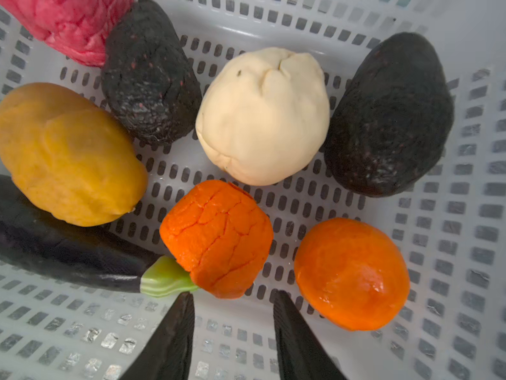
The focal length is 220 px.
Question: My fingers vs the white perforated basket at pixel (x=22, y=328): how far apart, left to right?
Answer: 10.7 cm left

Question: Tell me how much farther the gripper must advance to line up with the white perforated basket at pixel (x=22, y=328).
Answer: ~0.7 cm

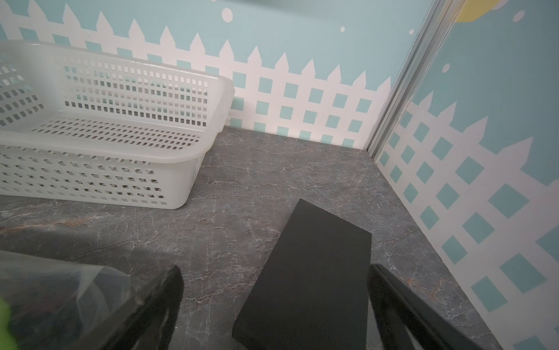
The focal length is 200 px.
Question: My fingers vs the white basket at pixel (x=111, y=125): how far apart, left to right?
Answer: 29.3 cm left

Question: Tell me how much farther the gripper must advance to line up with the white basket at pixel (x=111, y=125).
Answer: ~29.0 cm

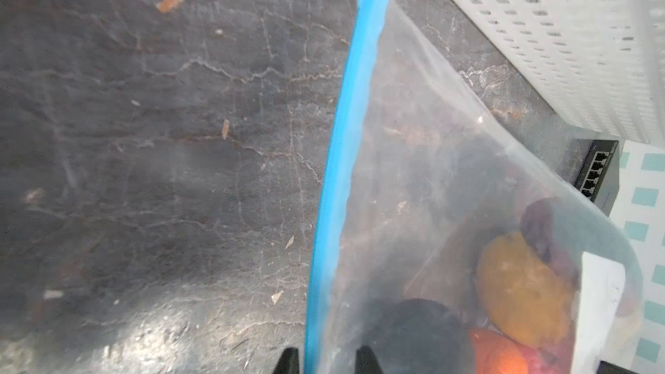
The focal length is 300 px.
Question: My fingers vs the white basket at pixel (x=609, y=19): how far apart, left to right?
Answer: 12.0 cm right

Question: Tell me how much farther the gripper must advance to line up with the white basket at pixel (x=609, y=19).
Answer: ~7.8 cm

